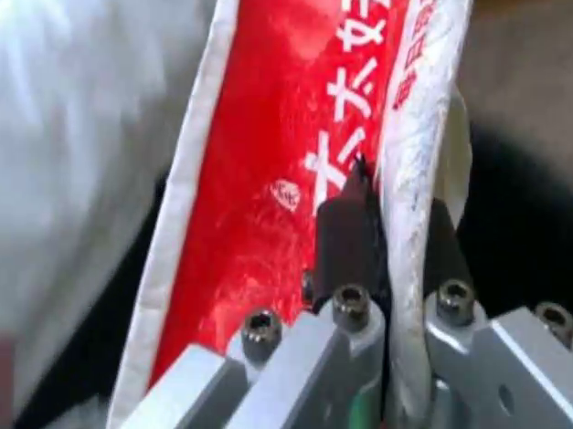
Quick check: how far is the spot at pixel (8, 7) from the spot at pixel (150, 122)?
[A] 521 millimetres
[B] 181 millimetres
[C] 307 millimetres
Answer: [B] 181 millimetres
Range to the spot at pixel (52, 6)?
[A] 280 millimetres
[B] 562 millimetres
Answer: [B] 562 millimetres
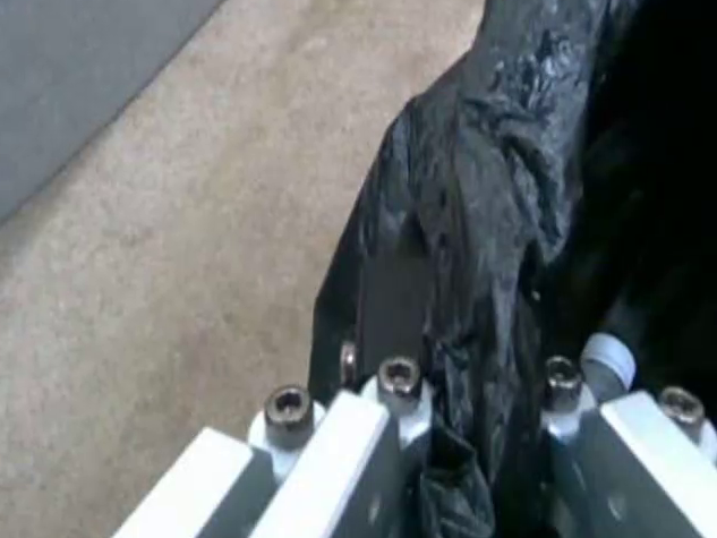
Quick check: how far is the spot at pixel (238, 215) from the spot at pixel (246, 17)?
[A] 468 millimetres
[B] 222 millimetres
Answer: [B] 222 millimetres
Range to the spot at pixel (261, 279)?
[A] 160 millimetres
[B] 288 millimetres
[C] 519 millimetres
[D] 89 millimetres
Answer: [C] 519 millimetres
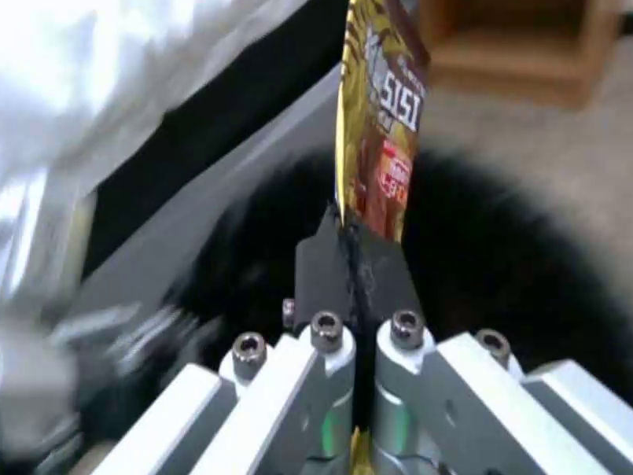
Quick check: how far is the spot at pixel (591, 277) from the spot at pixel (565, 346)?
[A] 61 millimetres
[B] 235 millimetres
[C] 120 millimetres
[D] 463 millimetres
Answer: [C] 120 millimetres
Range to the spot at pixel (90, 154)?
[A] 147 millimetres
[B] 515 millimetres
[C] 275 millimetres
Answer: [B] 515 millimetres
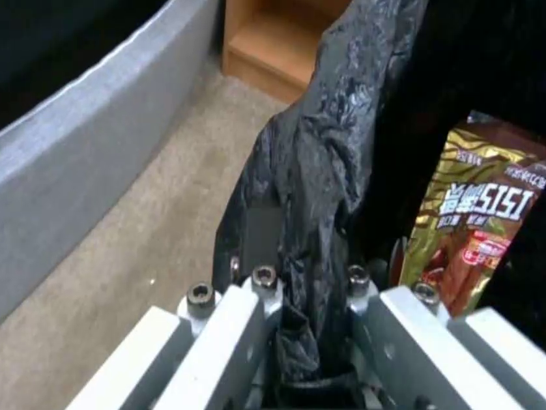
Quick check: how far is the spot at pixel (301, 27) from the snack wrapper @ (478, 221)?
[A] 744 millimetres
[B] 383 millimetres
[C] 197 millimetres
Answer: [A] 744 millimetres
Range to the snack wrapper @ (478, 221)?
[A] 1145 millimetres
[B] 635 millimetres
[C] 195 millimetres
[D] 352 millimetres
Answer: [C] 195 millimetres
